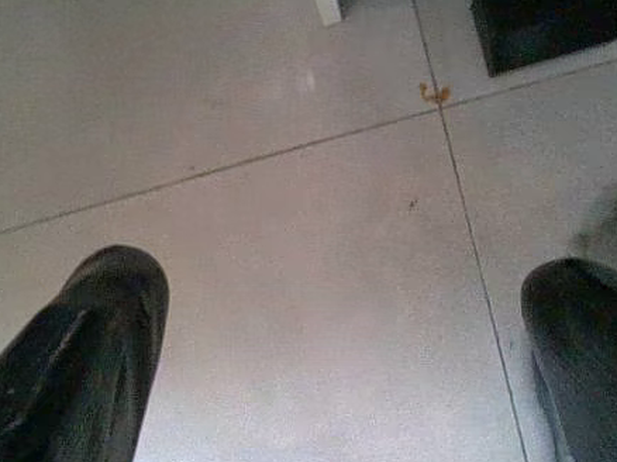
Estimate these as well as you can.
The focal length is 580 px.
[request] What distance is the tiled floor at pixel (x=281, y=200) from the camera at (metres)?
[reply] About 0.594 m
[request] Which is at less depth: the surface at (x=335, y=445) or the surface at (x=559, y=373)?
[reply] The surface at (x=559, y=373)
[request] How long would a straight line from the surface at (x=296, y=338) to the tiled floor at pixel (x=281, y=200) be (metres)?
[reply] About 0.144 m
[request] Work out how far the surface at (x=296, y=338) is from the camera's viewpoint. (in metres)
[reply] About 0.587 m
[request] Compute the norm of the vector from the surface at (x=606, y=114) to the surface at (x=462, y=27). (in metres)
[reply] About 0.162 m
